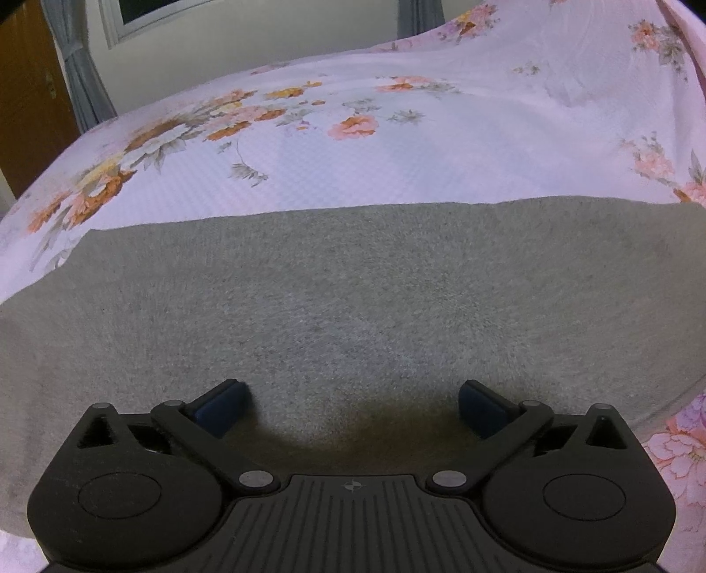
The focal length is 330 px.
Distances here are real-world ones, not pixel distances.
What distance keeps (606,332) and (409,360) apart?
0.370 feet

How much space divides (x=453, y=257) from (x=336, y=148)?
196 mm

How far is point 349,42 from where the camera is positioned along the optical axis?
1.373 m

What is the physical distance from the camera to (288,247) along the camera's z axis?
0.187 metres

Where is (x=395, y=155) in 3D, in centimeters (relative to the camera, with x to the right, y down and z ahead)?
(3.9, -14.2, 28.5)

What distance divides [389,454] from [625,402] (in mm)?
118

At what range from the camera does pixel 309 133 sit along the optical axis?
339mm

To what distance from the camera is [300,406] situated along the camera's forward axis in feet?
0.451

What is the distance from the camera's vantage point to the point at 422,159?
27.8 centimetres

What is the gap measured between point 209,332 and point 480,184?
0.747 ft

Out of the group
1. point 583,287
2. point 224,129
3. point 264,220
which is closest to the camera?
point 583,287

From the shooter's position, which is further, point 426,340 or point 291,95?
point 291,95

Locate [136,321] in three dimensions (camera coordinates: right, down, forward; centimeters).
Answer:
(-13.0, 0.8, 16.7)

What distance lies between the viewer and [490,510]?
0.050 m

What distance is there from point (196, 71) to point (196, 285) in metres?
1.836

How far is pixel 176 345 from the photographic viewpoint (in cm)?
15.6

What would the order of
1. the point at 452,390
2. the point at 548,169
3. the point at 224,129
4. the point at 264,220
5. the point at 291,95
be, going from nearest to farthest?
the point at 452,390, the point at 264,220, the point at 548,169, the point at 224,129, the point at 291,95

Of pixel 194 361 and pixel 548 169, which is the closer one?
pixel 194 361

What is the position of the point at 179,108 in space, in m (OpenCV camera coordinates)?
(-0.412, -0.472, 0.600)

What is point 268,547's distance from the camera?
0.140ft

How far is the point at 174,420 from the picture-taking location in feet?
0.272

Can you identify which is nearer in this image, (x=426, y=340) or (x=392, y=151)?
(x=426, y=340)

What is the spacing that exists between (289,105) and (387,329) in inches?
17.22
